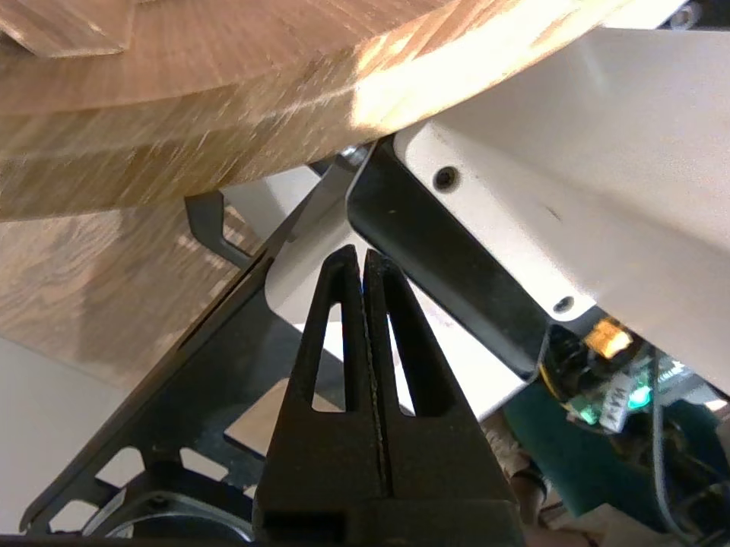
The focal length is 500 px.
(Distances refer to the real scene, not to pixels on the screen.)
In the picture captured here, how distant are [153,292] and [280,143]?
82.9cm

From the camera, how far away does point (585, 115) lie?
0.124 meters

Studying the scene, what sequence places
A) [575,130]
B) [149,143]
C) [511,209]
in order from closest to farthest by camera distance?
[149,143] → [575,130] → [511,209]

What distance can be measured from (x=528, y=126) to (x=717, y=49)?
0.137 ft

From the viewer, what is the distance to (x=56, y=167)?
0.288 feet

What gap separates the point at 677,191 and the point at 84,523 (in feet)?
1.068

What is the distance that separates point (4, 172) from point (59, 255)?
788 millimetres

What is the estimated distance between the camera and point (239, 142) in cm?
9.7

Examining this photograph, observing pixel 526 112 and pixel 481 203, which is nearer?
pixel 526 112

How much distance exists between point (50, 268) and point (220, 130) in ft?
2.687

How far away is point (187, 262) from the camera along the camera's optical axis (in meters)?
0.836

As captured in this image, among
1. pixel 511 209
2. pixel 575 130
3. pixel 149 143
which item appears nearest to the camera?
pixel 149 143

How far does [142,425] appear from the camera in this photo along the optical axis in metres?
0.243

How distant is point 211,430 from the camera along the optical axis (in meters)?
0.251

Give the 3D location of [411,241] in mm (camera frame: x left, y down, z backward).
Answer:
(-19, -13, -215)

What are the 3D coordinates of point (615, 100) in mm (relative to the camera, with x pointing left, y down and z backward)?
(-56, -39, -119)

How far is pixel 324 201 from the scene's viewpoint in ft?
0.699

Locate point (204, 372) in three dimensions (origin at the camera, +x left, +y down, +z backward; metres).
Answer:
(0.078, 0.047, -0.233)

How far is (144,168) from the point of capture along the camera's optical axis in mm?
93

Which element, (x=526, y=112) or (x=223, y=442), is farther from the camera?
(x=223, y=442)

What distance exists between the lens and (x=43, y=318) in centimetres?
80.2

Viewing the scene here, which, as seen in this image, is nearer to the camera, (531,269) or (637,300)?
(637,300)

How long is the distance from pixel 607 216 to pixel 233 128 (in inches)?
3.35
